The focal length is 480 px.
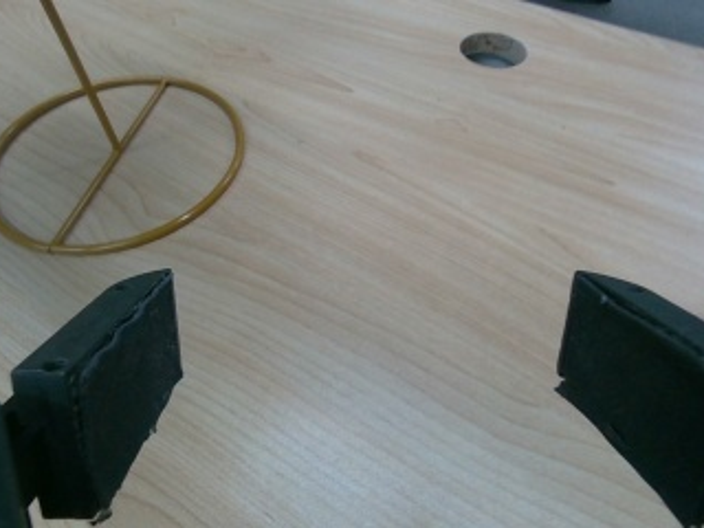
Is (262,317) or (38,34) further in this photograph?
(38,34)

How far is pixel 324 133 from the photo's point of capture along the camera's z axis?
0.306 meters

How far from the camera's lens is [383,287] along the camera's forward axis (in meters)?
0.239

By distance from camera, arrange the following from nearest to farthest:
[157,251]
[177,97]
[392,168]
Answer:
[157,251] → [392,168] → [177,97]

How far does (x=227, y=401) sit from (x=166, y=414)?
0.086ft

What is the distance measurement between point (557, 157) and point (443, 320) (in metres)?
0.141

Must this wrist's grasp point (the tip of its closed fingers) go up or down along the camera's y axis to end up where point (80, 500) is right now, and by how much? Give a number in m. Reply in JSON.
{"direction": "down", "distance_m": 0.027}

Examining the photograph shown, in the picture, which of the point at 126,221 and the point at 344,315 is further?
the point at 126,221

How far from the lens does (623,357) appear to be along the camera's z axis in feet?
0.259

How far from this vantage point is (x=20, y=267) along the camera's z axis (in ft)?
0.783

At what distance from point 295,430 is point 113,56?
32.0 cm

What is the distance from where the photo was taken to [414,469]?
0.189 metres

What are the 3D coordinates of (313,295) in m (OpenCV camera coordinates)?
(-0.019, 0.016, 0.235)

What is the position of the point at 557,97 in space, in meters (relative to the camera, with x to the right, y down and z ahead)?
(0.140, -0.114, 0.333)

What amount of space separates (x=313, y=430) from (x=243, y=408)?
1.24 inches

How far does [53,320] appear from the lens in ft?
0.728

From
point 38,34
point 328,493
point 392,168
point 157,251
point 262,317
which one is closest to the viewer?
point 328,493

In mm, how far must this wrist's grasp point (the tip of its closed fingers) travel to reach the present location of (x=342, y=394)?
106

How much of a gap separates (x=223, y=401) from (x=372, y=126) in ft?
0.643

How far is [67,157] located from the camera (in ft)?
0.943

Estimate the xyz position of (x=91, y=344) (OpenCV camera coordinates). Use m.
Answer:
(-0.037, 0.012, 0.066)

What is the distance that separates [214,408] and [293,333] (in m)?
0.048

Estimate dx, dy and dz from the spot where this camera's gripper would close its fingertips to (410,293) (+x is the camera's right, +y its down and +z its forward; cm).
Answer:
(2.5, 0.8, 12.5)

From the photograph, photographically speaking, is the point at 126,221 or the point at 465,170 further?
the point at 465,170

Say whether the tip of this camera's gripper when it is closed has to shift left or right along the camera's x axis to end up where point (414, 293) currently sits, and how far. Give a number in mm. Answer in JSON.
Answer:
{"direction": "right", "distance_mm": 28}

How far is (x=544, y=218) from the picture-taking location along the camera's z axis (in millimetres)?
268

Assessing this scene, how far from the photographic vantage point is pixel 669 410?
71 mm
